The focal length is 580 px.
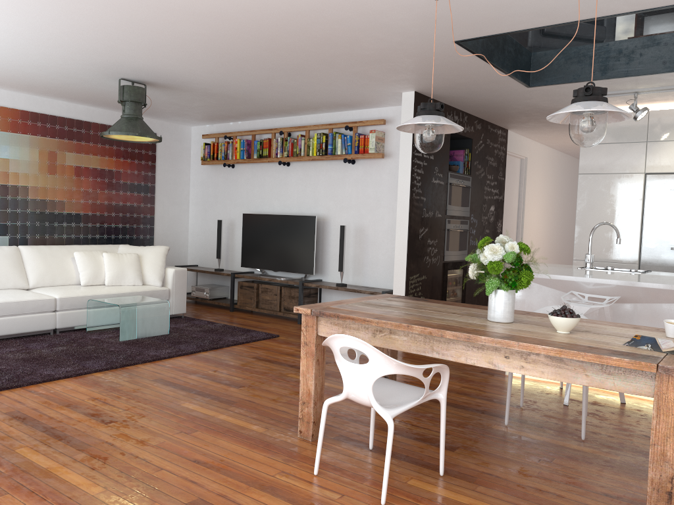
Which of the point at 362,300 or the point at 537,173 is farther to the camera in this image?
the point at 537,173

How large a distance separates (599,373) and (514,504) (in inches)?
28.5

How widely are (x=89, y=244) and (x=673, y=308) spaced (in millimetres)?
6362

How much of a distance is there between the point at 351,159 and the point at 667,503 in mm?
4993

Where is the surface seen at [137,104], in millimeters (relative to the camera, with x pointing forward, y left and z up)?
(5668, 1934, 1441)

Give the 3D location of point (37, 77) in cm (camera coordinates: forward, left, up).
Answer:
(576, 296, 172)

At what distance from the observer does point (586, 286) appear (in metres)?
4.38

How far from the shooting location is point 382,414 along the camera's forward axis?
2.56 m

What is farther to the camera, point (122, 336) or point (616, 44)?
point (122, 336)

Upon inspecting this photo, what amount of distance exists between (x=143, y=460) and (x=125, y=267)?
3.92 metres

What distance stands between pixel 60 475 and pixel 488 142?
593 centimetres

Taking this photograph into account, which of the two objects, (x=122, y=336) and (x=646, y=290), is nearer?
(x=646, y=290)

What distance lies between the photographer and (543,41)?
4.93 m

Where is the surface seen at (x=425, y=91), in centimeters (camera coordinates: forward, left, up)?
(563, -85, 156)

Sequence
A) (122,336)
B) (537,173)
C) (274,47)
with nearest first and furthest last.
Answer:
(274,47) → (122,336) → (537,173)

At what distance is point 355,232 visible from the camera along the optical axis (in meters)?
6.77

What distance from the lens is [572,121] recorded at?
2.71 meters

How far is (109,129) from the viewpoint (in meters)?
5.56

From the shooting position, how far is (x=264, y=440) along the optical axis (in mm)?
3188

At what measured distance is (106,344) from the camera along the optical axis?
524 cm

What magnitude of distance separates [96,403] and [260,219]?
400cm

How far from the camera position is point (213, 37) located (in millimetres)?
4220

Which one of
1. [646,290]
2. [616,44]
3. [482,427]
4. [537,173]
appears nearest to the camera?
[482,427]
